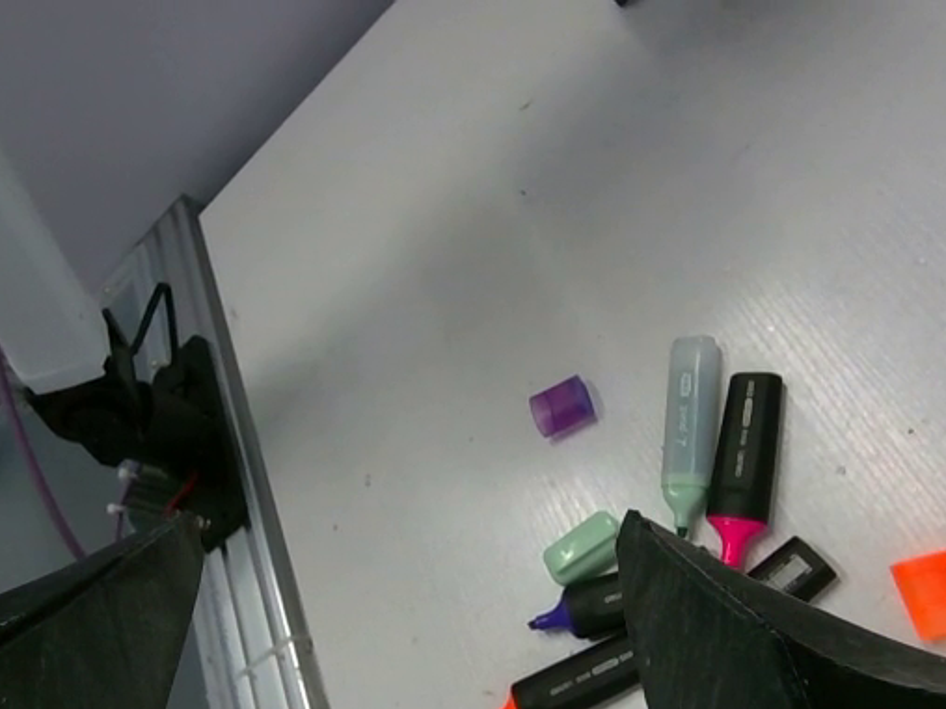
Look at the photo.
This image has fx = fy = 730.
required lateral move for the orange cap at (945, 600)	Right.
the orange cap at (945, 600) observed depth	11.1 inches.
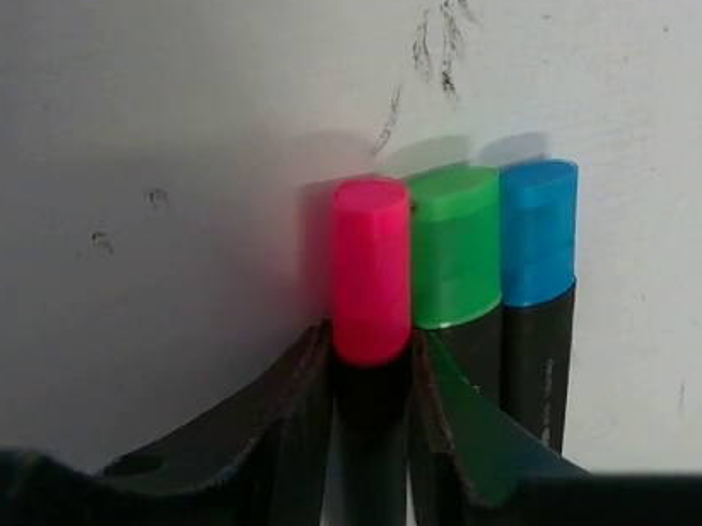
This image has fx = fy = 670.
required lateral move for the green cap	Right.
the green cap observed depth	5.7 inches.
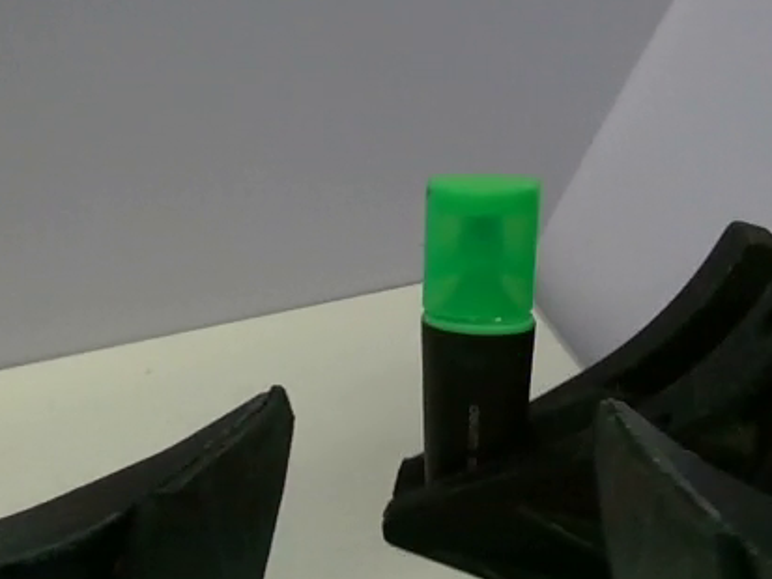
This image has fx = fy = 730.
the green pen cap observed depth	6.3 inches.
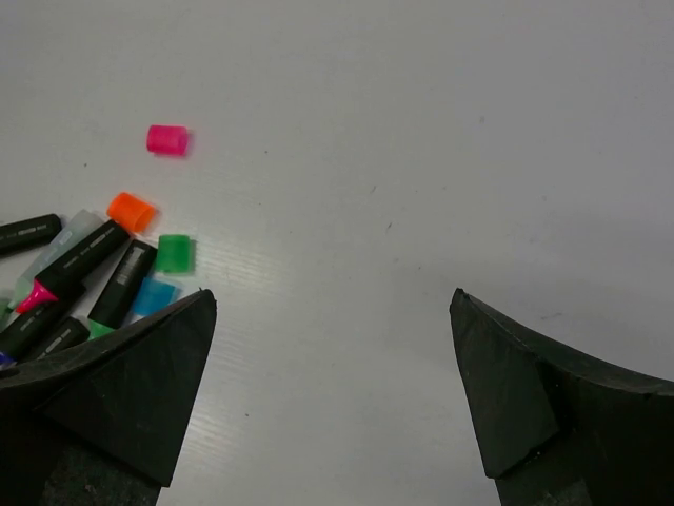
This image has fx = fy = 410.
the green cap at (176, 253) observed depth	13.7 inches.
